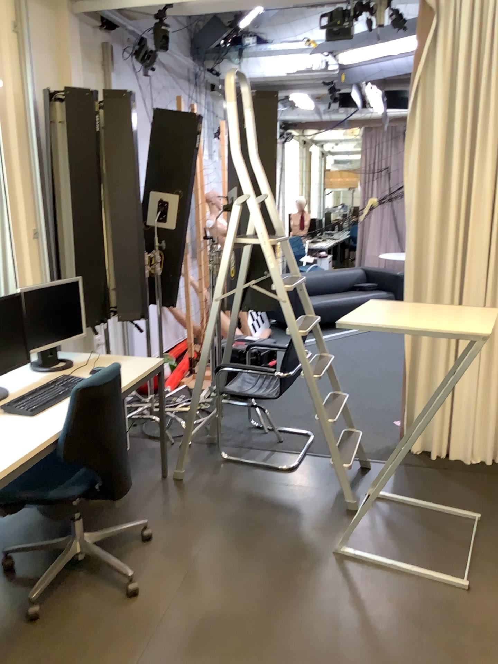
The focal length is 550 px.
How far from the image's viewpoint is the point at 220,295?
3061 mm

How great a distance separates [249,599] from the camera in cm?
226

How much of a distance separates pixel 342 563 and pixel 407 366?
1.41 meters

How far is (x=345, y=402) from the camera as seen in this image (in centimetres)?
312

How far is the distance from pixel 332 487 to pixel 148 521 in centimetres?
105

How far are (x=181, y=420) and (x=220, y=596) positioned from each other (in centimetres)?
150

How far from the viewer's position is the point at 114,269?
323cm

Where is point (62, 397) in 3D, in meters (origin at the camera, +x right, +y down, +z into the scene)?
(-0.84, 0.33, 2.49)

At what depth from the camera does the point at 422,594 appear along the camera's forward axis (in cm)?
228

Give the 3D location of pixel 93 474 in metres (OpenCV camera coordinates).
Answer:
(-0.66, 0.64, 2.37)

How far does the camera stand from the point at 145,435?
389 centimetres

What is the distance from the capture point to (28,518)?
2.66m

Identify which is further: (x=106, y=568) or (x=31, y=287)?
(x=31, y=287)

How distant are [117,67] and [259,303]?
2.23 metres

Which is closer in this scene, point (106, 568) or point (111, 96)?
point (106, 568)

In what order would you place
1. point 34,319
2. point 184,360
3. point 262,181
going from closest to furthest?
point 34,319 → point 262,181 → point 184,360

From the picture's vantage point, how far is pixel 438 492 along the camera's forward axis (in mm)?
3045

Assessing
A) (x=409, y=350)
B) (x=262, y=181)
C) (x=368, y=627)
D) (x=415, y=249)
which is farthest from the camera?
(x=409, y=350)

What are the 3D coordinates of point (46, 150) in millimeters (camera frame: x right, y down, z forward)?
(-1201, -1040, 3291)

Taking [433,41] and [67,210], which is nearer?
[433,41]

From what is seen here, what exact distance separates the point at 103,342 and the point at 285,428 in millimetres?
1416

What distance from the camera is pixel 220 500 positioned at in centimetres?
301

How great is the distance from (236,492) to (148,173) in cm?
208
